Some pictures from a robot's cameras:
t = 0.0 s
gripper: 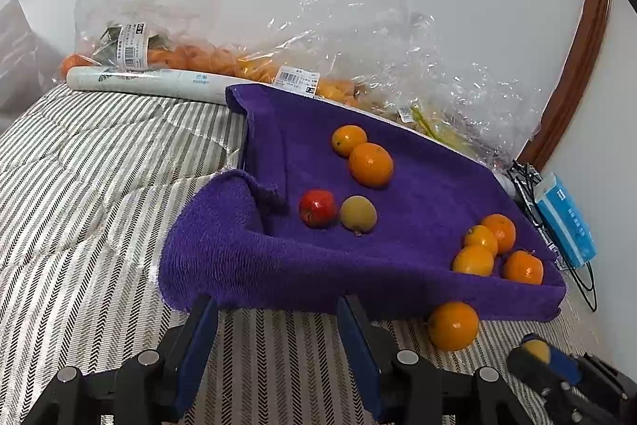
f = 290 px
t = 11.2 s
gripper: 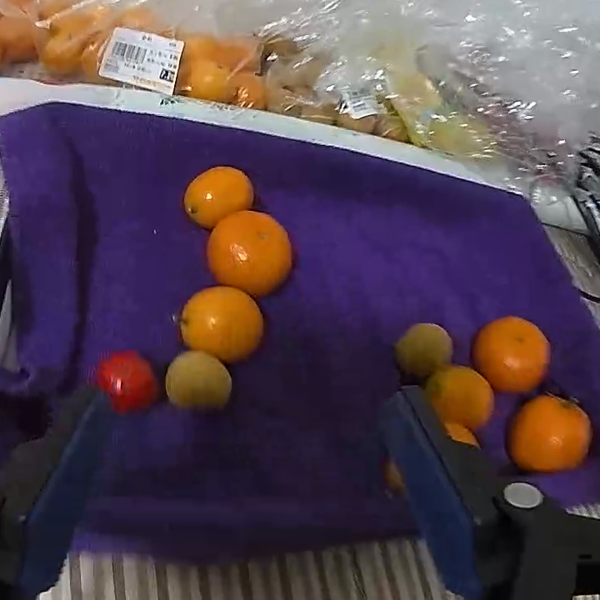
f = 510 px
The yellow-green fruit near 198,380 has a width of 2.7 cm.
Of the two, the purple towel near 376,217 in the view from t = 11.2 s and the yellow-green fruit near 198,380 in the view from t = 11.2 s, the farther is the purple towel.
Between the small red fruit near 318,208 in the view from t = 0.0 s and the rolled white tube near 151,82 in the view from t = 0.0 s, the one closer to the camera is the small red fruit.
